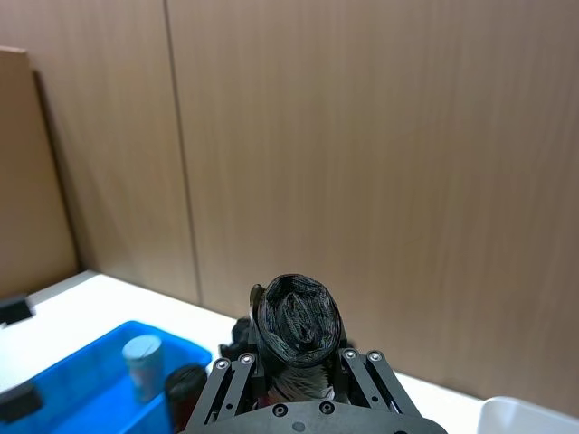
Pixel (x=407, y=321) is at a depth of 511 mm.
Pixel (x=243, y=145) is farther from the camera than pixel (x=385, y=407) by 443 mm.
In camera coordinates, pixel (x=282, y=104) has a depth of 507 mm.
Between pixel (x=412, y=92) and pixel (x=500, y=370), the distance is 377 mm.
Pixel (x=362, y=213) is at a depth of 497 mm.
